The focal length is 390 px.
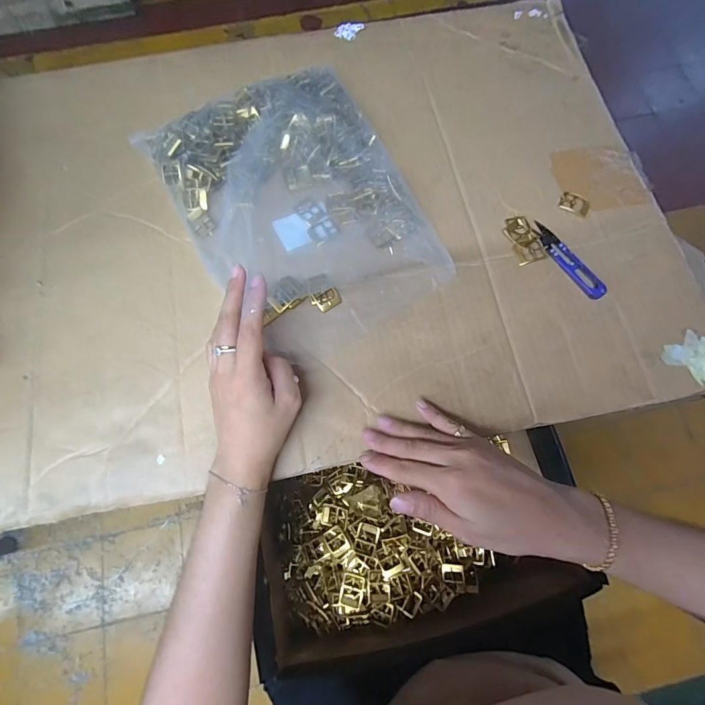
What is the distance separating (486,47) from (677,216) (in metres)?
1.230

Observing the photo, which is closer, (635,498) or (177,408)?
(177,408)

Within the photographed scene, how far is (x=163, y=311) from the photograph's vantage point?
15.39 inches

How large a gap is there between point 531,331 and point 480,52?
376mm

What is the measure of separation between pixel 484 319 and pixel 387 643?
35.1 cm

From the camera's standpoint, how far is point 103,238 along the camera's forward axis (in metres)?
0.419

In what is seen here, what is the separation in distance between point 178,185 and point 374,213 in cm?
21.1

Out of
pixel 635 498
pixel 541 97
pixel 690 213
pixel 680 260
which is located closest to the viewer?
pixel 680 260

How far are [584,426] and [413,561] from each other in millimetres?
949

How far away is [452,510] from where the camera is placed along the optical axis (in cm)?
27.9

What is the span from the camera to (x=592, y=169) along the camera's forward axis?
0.436 metres

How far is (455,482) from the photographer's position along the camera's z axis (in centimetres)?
28.3

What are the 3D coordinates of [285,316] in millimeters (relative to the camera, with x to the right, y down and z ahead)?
(-67, -36, 384)

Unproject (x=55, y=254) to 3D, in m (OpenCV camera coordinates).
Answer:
(-0.315, -0.104, 0.412)

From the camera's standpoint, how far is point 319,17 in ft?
4.907

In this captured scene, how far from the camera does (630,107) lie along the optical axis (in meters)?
1.526

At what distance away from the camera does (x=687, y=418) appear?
42.43 inches

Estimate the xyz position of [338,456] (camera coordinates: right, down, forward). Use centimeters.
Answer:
(-1.3, 9.4, 35.0)

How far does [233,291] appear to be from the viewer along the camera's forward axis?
307mm

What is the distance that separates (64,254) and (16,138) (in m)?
0.169

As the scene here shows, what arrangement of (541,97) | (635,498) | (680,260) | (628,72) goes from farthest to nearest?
(628,72), (635,498), (541,97), (680,260)

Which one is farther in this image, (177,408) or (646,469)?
(646,469)

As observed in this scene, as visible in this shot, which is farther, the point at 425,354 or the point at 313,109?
the point at 313,109
